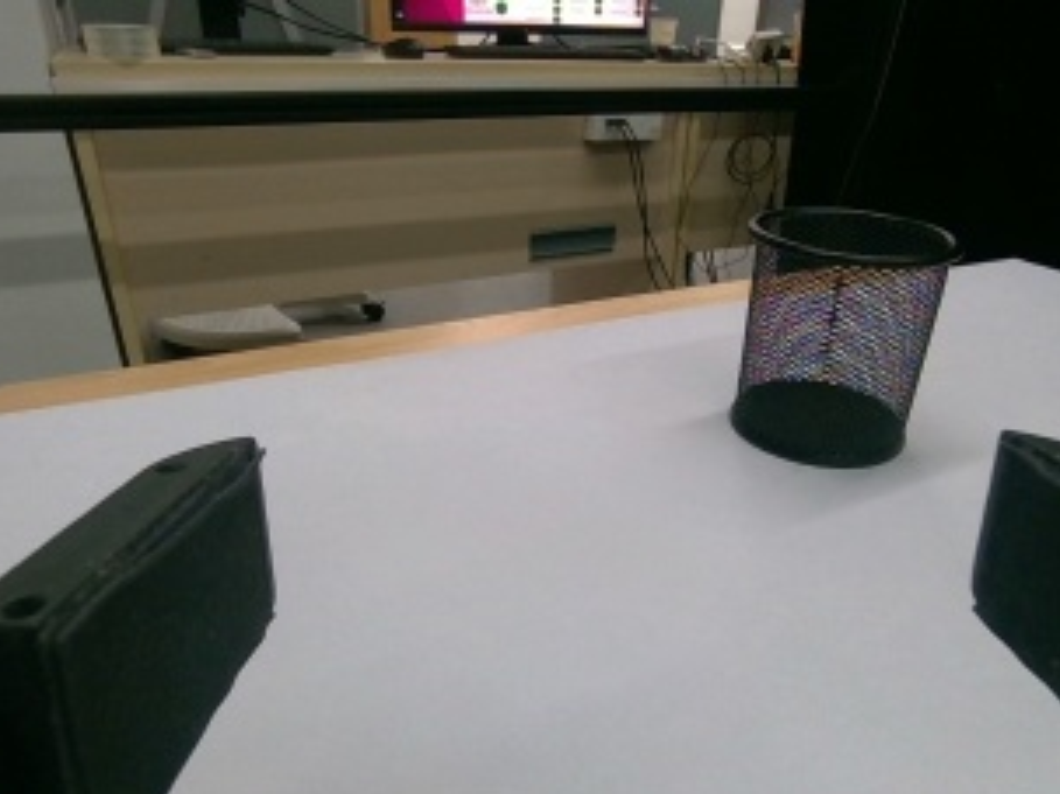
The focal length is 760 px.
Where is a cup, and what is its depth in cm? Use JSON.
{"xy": [848, 264], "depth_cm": 30.0}
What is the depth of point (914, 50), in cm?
139.1
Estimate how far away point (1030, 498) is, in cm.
8.5
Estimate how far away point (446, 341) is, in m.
0.528
